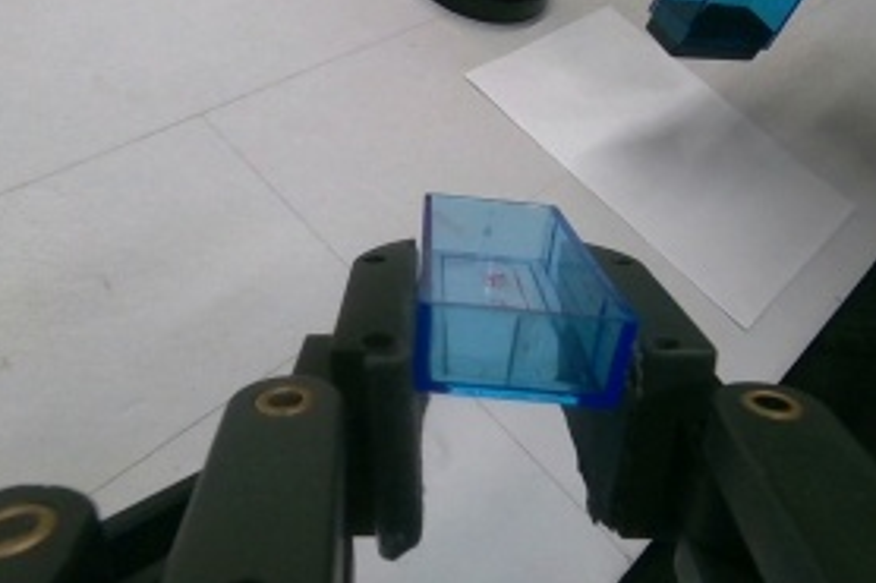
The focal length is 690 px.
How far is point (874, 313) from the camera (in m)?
0.290
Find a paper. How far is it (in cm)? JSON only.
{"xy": [697, 178], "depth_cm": 28.3}
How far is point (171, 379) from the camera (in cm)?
18.4
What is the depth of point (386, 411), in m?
0.086
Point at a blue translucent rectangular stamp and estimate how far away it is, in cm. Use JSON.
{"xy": [524, 316], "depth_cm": 9.2}
